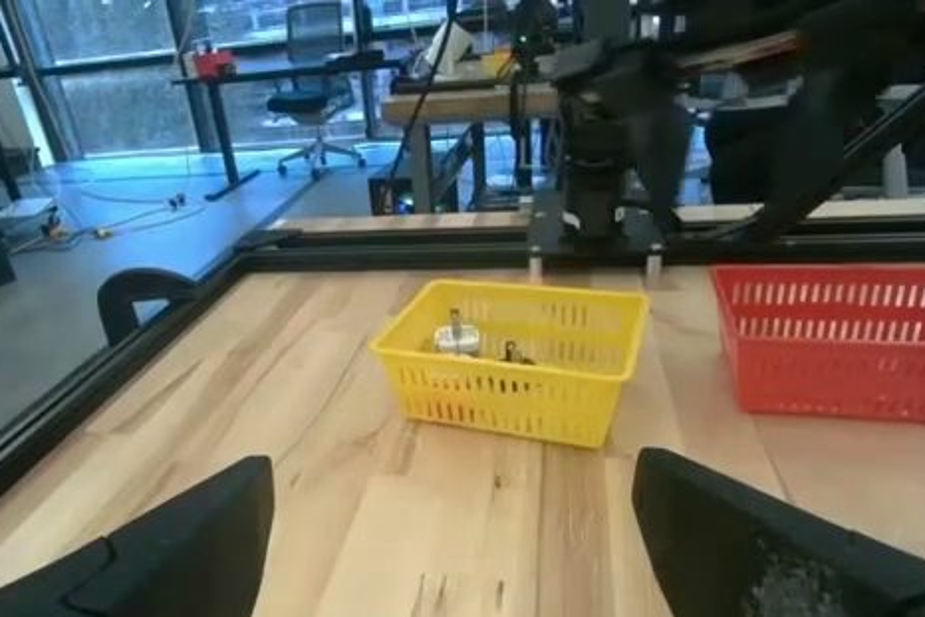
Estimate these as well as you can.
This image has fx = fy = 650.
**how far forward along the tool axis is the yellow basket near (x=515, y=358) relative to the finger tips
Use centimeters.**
Approximately 27.3 centimeters.

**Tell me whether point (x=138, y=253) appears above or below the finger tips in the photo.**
Point (x=138, y=253) appears above the finger tips in the photo.

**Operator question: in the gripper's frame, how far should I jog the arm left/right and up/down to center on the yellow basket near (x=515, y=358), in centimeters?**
Go 5.7 centimeters to the right and 7.5 centimeters down.

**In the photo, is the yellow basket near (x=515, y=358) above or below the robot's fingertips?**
The yellow basket near (x=515, y=358) appears above the robot's fingertips in the photo.

